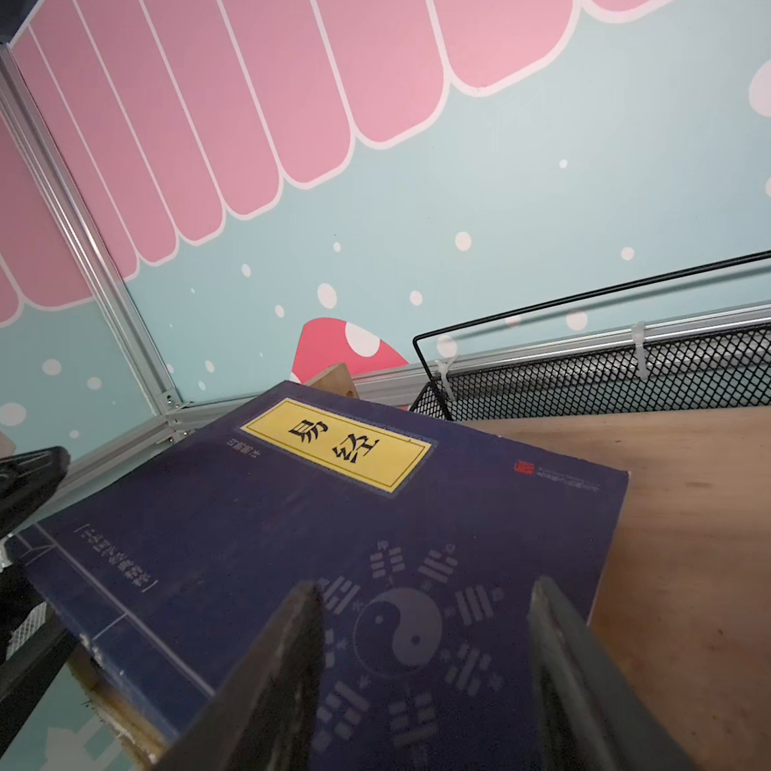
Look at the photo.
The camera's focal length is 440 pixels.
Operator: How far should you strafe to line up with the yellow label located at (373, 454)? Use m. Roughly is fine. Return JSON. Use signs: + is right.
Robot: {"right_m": -0.02}
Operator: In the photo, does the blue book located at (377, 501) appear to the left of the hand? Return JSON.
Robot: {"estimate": true}
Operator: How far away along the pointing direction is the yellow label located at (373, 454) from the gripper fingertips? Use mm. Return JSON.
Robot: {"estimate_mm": 96}
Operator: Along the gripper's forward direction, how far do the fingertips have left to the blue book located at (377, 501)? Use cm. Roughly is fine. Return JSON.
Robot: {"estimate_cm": 7}
